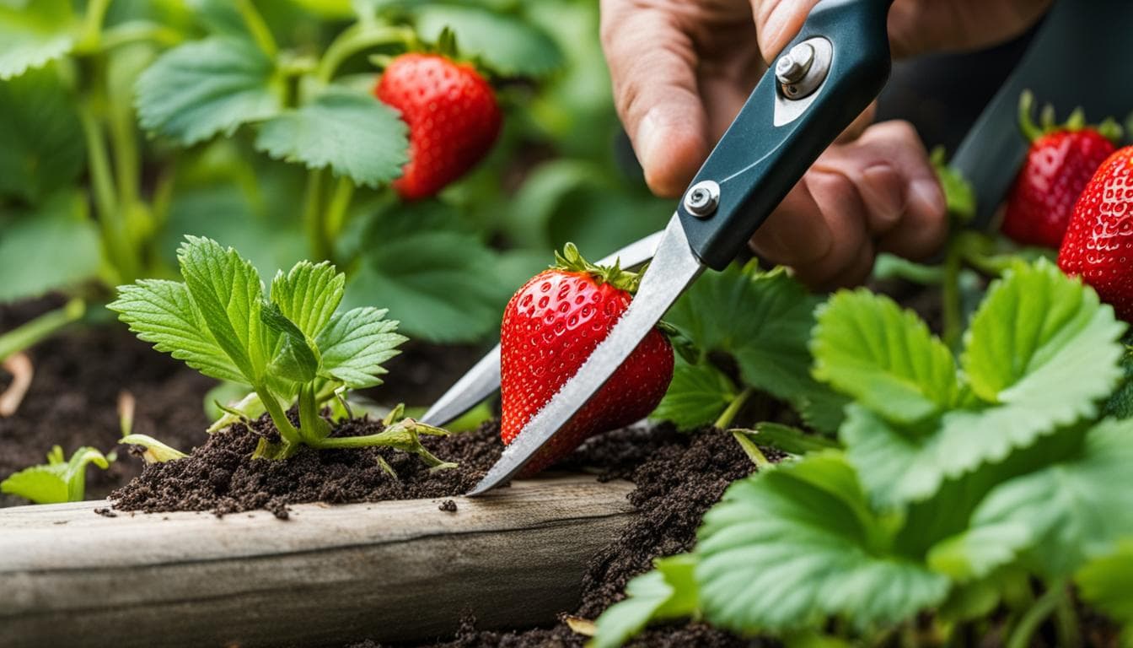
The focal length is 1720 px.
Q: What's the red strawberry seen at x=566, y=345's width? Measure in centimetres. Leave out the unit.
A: 3.5
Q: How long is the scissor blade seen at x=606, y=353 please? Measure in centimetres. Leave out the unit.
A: 6.4
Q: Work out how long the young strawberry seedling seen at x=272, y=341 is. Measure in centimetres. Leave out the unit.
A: 7.1
